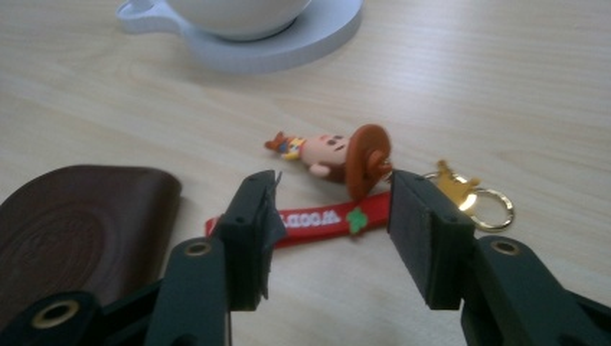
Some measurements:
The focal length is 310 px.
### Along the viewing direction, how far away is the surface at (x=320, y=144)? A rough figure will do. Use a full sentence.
The surface at (x=320, y=144) sits 0.16 m from the camera.

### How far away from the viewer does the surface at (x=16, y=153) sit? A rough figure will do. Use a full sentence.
From the lens, the surface at (x=16, y=153) is about 0.23 m away.

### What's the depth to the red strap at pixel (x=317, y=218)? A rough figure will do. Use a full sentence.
The depth at the red strap at pixel (x=317, y=218) is 0.15 m.

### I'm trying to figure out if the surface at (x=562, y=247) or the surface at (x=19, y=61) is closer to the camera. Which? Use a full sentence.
Of the surface at (x=562, y=247) and the surface at (x=19, y=61), the shallower in depth is the surface at (x=562, y=247).

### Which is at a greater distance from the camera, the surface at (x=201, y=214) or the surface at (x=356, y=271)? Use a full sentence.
Given the surface at (x=201, y=214) and the surface at (x=356, y=271), the farther one from the lens is the surface at (x=201, y=214).

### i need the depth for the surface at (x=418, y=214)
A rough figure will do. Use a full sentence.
The camera sees the surface at (x=418, y=214) at a depth of 0.08 m.

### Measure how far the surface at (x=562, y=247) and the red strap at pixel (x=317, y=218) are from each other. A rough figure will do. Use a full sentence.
The distance separating the surface at (x=562, y=247) and the red strap at pixel (x=317, y=218) is roughly 0.10 m.

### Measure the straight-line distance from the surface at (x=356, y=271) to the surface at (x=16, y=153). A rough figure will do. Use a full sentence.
Going straight from the surface at (x=356, y=271) to the surface at (x=16, y=153) covers 0.26 m.

